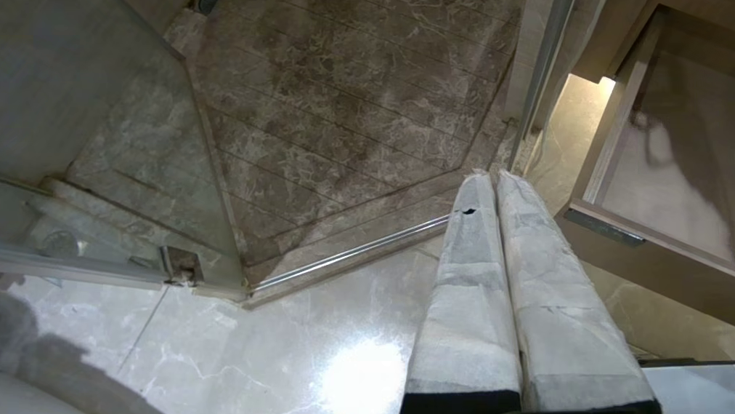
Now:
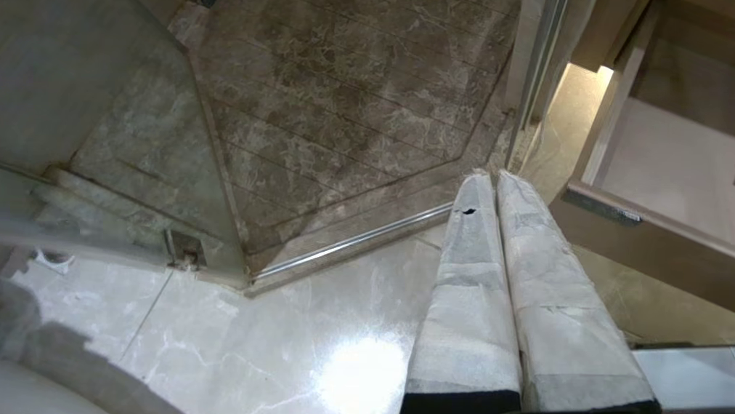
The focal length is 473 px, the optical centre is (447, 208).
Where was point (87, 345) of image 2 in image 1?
[84, 357]
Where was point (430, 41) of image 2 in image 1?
[430, 49]
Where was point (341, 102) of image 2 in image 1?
[340, 111]
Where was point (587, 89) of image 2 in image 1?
[589, 97]
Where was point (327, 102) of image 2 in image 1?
[325, 111]
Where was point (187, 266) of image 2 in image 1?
[184, 282]
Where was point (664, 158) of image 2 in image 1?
[667, 171]
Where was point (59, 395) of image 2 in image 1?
[56, 409]
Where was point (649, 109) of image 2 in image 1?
[652, 122]
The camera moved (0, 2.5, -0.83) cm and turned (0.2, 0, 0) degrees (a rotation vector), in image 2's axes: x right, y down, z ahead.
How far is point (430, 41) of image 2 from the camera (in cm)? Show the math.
Same point in image 1: (430, 49)
Lens distortion: small
Without the rotation = (430, 49) rotated by (-0.2, 0, 0) degrees = (430, 51)
Disparity in y = 51 - 41 = 10 px
Pixels from centre = 51 - 208 = -157 px
Depth = (focal length * move down - pixels from centre * move ahead) / disparity = (473 * 2.5 - (-157) * (-0.83)) / 10 = (1182.5 - 130.31) / 10 = 1052.19 / 10 = 105.2 cm
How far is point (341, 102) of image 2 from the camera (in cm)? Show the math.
Same point in image 1: (340, 111)
Lens distortion: small
Without the rotation = (340, 111) rotated by (-0.2, 0, 0) degrees = (340, 113)
Disparity in y = 113 - 102 = 11 px
Pixels from centre = 113 - 208 = -95 px
Depth = (focal length * move down - pixels from centre * move ahead) / disparity = (473 * 2.5 - (-95) * (-0.83)) / 11 = (1182.5 - 78.85) / 11 = 1103.65 / 11 = 100.3 cm
